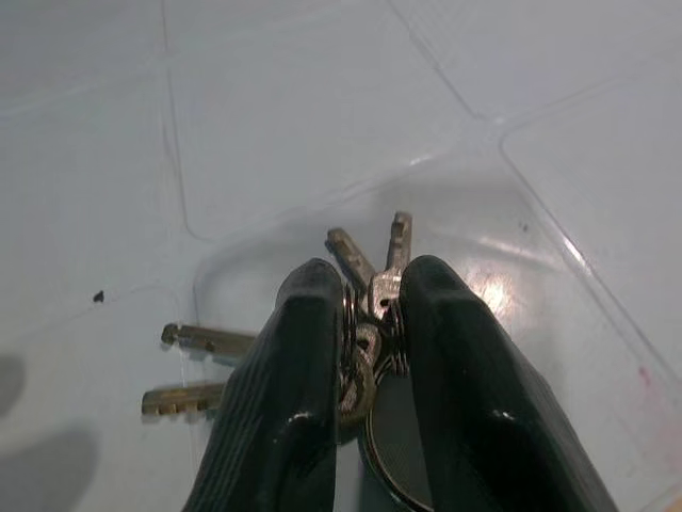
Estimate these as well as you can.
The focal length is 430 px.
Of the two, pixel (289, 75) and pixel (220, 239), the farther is pixel (289, 75).
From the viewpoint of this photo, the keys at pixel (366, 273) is 0.13m away.
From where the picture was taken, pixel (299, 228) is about 0.13m away.
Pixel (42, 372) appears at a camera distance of 0.11m.
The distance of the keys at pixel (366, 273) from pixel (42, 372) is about 0.09m.
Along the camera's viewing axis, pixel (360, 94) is 0.17m out.
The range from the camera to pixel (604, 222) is 0.13m.
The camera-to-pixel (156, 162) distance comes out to 0.16m.
